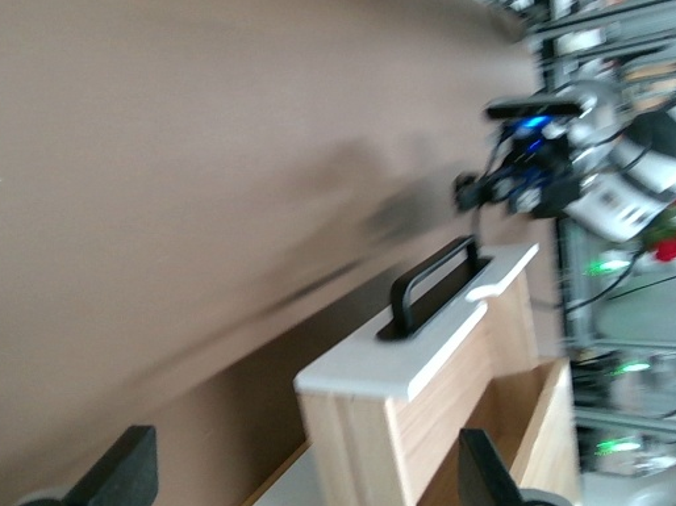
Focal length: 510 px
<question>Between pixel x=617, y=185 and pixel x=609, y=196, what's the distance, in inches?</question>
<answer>0.6</answer>
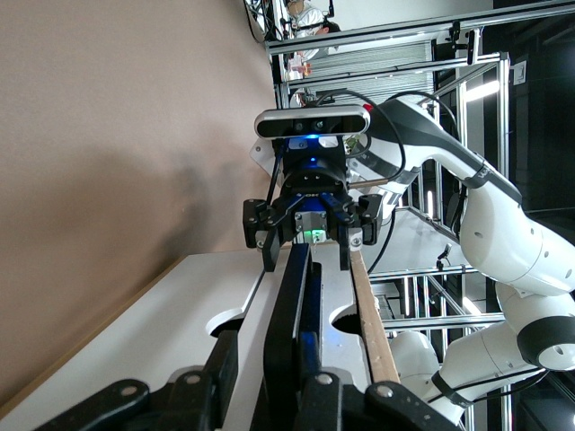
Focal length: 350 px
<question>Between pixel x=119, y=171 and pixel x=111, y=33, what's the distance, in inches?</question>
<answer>5.1</answer>
